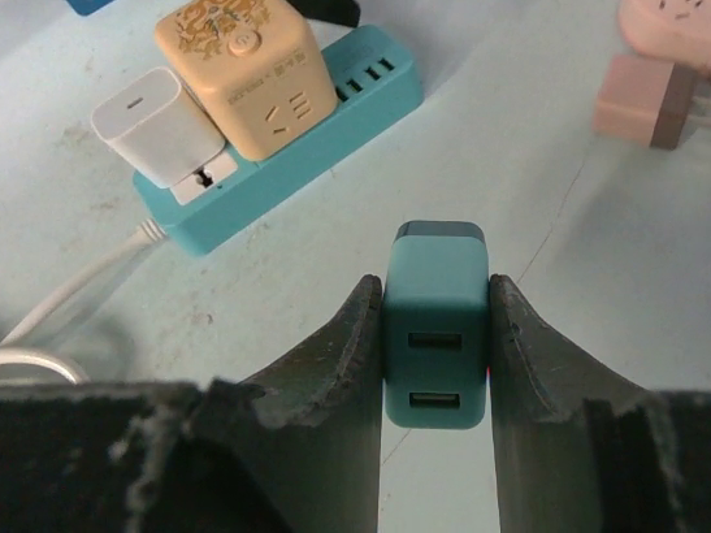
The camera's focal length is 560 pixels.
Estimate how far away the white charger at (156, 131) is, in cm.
26.2
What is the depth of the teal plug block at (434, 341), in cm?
14.7
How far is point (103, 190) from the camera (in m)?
0.323
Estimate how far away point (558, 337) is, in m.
0.101
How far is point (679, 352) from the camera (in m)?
0.239
